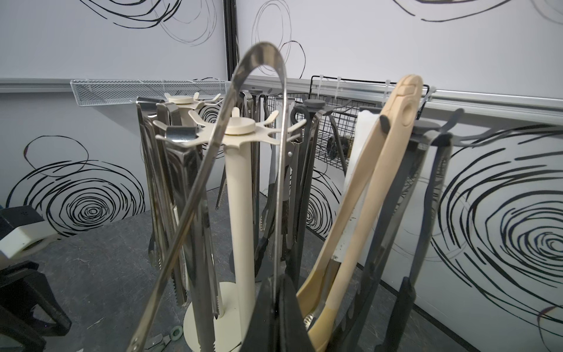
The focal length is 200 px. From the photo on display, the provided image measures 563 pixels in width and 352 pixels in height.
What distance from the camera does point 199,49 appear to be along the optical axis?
70.3 centimetres

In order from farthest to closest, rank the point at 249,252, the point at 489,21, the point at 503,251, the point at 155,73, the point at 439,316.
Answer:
the point at 155,73 → the point at 439,316 → the point at 503,251 → the point at 489,21 → the point at 249,252

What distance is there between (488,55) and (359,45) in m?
0.221

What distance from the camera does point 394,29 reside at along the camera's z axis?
1.254 feet

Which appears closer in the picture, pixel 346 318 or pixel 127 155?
pixel 346 318

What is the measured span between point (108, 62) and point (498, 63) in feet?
2.847

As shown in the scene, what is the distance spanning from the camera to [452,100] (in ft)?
1.056

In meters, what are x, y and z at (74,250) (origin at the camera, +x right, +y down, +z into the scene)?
(-0.554, 0.195, 0.540)

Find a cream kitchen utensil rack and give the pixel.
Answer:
(240,126)

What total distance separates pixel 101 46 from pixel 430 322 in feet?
3.407

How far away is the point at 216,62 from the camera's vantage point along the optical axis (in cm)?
75.7

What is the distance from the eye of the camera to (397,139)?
135mm

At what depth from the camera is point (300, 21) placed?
0.539 metres

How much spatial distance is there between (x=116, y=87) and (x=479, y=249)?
0.935 meters

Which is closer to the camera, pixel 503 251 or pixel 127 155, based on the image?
pixel 503 251

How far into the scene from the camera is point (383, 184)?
0.476ft

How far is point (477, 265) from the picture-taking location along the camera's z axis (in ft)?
1.237

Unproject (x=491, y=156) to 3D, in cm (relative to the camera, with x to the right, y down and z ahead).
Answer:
(36.4, -2.9, 33.1)
